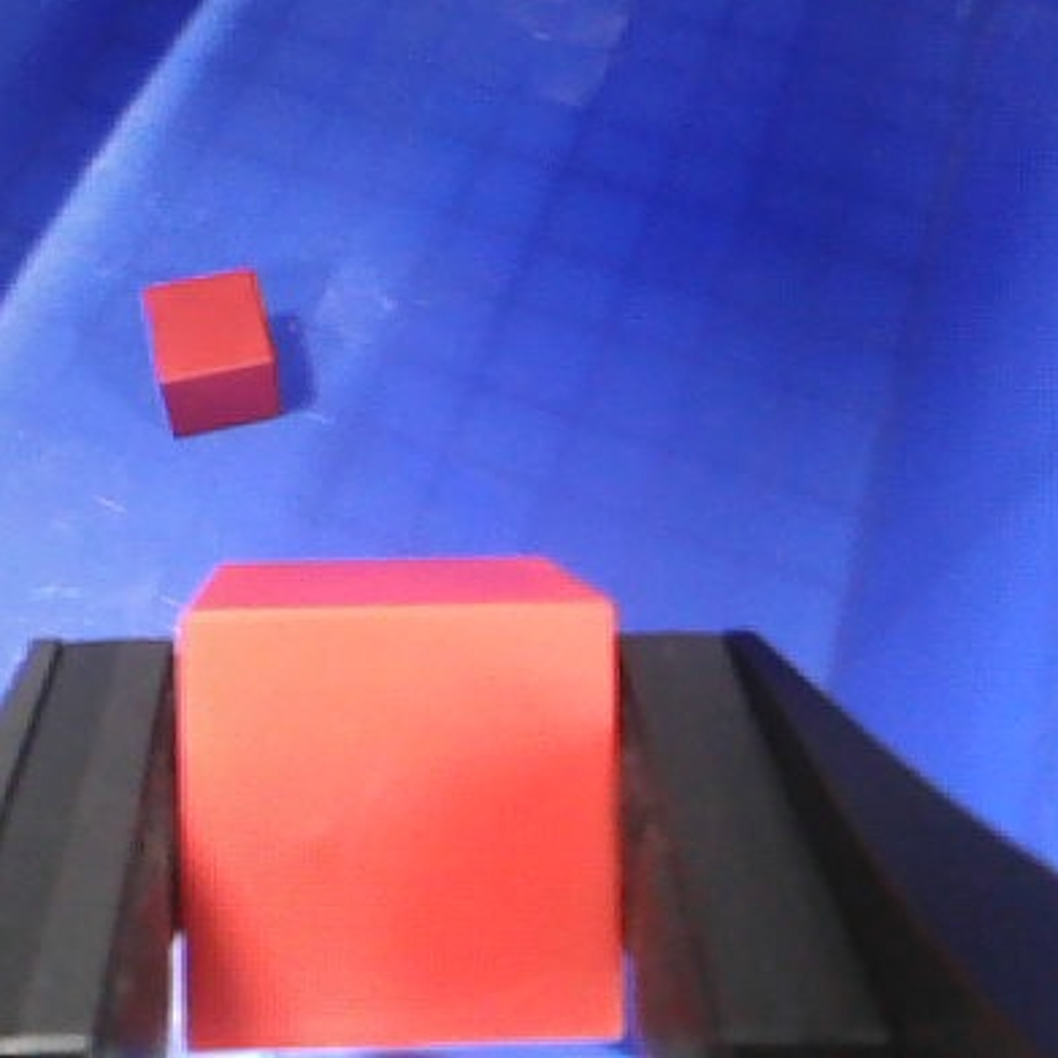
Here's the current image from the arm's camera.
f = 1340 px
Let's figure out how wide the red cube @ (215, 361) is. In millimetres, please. ~34 millimetres
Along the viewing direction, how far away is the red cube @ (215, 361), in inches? ~16 inches
